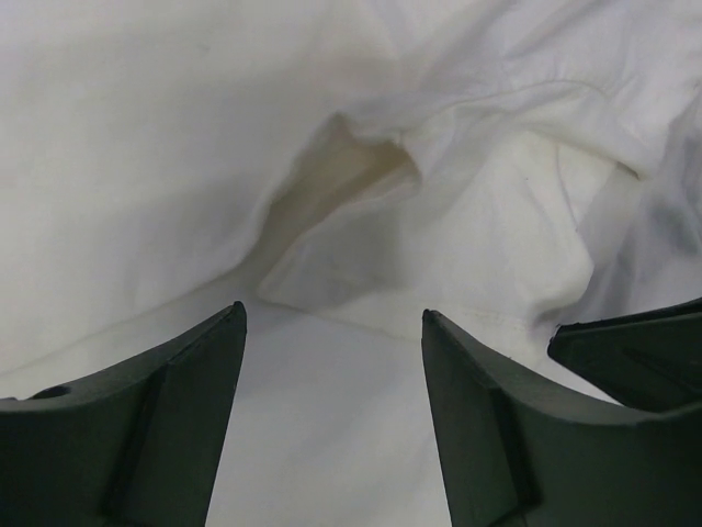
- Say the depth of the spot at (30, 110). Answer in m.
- 0.128 m or so.
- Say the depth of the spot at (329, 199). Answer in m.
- 0.183 m or so.
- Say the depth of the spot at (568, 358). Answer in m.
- 0.224 m or so.
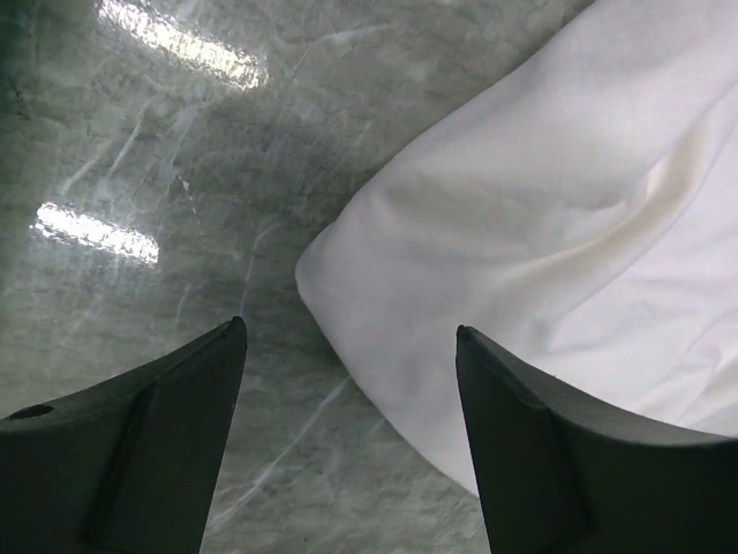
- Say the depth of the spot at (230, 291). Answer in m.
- 0.176 m or so.
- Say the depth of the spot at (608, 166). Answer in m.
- 0.156 m or so.
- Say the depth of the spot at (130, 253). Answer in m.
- 0.162 m or so.
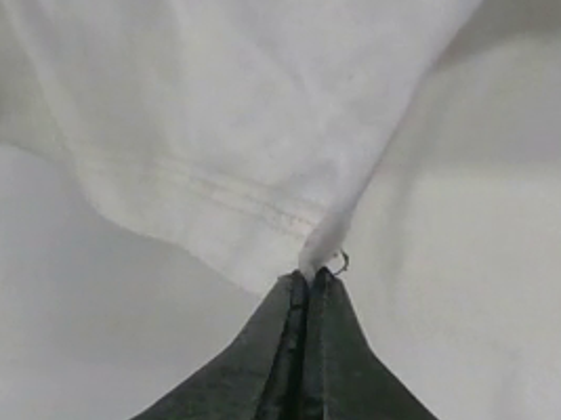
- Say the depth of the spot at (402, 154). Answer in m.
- 0.227 m or so.
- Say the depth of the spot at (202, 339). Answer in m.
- 0.308 m or so.
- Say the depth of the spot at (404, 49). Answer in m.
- 0.196 m or so.
